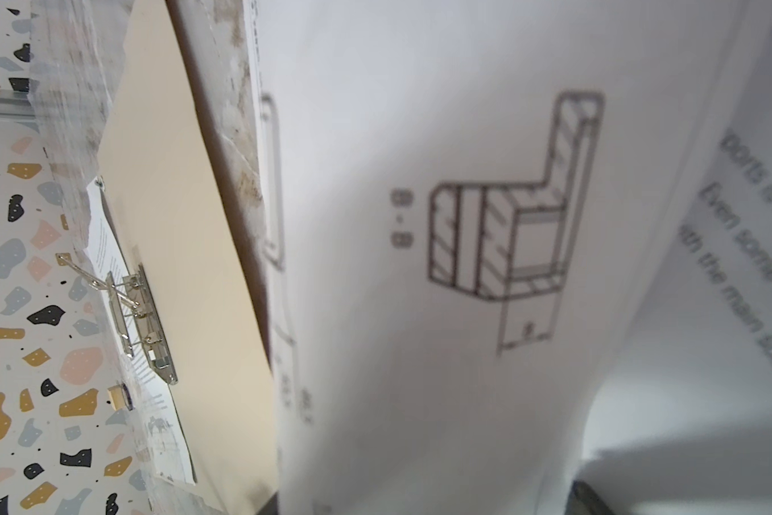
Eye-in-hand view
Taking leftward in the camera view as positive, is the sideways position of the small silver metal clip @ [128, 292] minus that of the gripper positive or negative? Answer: positive
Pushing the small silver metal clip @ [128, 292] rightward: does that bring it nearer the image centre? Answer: yes
